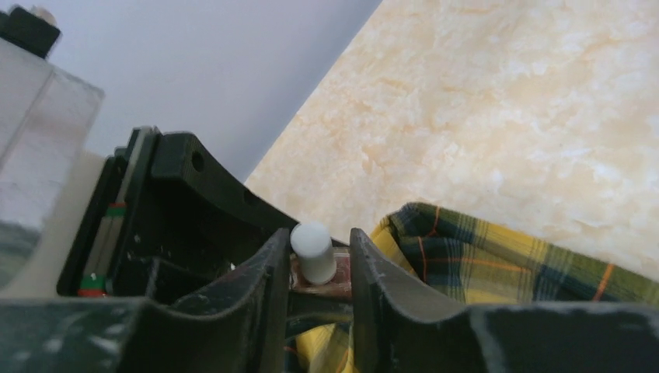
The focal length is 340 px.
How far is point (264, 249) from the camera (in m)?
0.125
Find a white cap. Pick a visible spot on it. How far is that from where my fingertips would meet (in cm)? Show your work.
Where the fingertips would meet: pixel (320, 235), depth: about 14.9 cm
White cap: pixel (309, 235), depth: about 12.9 cm
Ahead = object depth - fingertip depth = 12.9 - 14.9 = -2.0 cm
Right of the fingertips: about -0.4 cm
Down from the fingertips: about -0.3 cm
Straight-line distance = sqrt(ahead^2 + right^2 + down^2) = sqrt((-2.0)^2 + (-0.4)^2 + (-0.3)^2) = 2.1 cm
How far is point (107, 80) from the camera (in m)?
0.478
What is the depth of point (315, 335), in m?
0.313
